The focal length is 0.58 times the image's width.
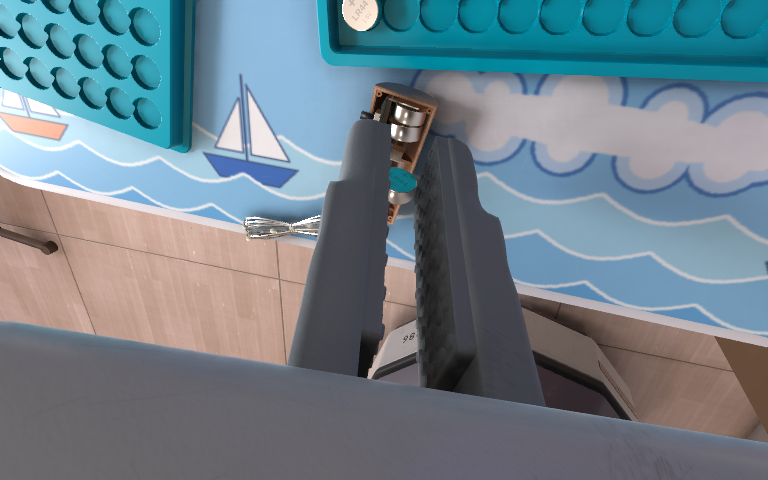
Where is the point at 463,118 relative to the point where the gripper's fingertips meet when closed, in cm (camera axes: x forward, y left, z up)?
(1.3, -2.1, 0.9)

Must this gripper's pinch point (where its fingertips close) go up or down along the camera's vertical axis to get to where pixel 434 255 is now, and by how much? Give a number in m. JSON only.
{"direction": "down", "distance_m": 0.036}

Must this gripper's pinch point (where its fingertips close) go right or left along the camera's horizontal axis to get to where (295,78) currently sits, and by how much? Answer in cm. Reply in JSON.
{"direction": "left", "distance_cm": 3.8}

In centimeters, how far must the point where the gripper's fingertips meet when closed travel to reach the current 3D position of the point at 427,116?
1.5

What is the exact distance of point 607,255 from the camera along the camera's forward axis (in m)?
0.168

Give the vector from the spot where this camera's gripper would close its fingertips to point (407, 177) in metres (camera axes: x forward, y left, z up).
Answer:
(-0.007, -0.001, -0.014)

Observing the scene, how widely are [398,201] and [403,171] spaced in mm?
11

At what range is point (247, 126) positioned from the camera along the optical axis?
0.580 ft

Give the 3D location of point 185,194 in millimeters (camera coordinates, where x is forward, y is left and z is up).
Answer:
(201, 89, 20)

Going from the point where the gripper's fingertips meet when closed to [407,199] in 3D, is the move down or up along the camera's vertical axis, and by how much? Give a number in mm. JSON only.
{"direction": "down", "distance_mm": 21}

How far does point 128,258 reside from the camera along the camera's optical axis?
111.9 centimetres

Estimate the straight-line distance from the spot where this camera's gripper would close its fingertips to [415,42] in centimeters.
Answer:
3.0

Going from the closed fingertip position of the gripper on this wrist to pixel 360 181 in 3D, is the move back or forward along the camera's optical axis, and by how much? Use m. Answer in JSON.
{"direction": "back", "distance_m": 0.045}

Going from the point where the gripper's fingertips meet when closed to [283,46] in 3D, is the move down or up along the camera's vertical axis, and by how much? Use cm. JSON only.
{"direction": "up", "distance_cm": 3.4}

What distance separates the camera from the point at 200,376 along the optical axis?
0.045 m

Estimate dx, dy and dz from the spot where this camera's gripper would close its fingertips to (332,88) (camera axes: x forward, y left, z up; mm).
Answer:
(19, 25, 21)

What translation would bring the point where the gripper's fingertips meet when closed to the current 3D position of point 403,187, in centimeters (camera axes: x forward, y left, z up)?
(-1.0, 0.1, -1.8)

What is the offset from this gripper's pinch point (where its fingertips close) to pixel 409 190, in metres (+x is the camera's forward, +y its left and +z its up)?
(-0.011, -0.001, -0.019)
